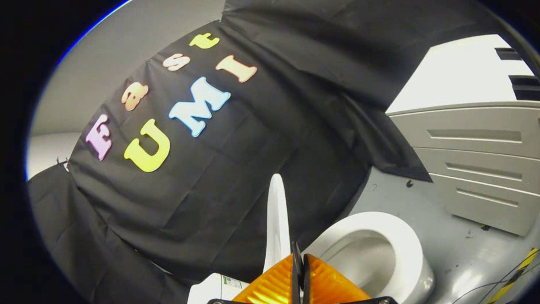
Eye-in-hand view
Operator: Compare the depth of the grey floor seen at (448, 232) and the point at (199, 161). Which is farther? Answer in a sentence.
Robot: For the grey floor seen at (448, 232) versus the point at (199, 161), the deeper object is the point at (199, 161).
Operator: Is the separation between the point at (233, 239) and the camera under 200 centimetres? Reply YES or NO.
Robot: YES.
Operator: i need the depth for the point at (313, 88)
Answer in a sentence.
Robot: Along the camera's viewing axis, the point at (313, 88) is 105.6 centimetres out.
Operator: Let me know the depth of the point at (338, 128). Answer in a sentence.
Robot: The estimated depth of the point at (338, 128) from the camera is 109.6 centimetres.
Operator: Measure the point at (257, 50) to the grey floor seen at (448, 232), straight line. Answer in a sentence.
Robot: Going straight from the point at (257, 50) to the grey floor seen at (448, 232) covers 148.5 centimetres.
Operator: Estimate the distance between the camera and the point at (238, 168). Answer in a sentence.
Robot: The distance between the camera and the point at (238, 168) comes out to 100.5 centimetres.
